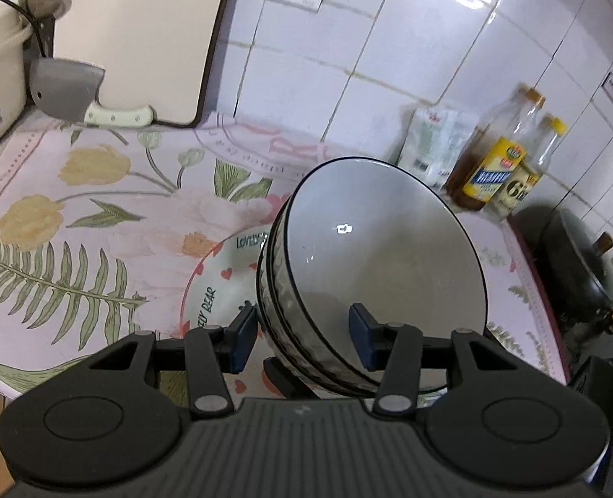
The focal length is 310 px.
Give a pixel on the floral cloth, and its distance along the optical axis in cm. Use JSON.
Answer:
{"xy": [66, 199], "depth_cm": 27.8}

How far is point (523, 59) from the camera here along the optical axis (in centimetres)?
34.5

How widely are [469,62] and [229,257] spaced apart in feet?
1.463

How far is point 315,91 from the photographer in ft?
1.421

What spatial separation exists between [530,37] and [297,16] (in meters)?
0.372

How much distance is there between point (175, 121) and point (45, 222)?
0.762ft

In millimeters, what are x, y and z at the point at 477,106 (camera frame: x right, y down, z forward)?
(289, -237, 431)

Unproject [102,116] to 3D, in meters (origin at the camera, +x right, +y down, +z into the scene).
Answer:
(-0.293, -0.189, 0.350)

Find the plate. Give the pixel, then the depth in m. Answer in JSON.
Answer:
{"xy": [217, 286], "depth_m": 0.251}

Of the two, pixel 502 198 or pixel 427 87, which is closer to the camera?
pixel 427 87

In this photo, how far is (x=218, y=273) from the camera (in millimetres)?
255

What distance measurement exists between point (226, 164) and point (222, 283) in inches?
7.71

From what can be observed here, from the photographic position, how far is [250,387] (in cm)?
21.9

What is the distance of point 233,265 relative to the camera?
26.7cm

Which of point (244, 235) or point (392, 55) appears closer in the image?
point (244, 235)

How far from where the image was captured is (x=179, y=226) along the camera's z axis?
1.024ft

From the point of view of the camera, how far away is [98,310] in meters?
0.231

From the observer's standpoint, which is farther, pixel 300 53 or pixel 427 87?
pixel 427 87

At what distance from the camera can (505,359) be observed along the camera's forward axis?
7.2 cm
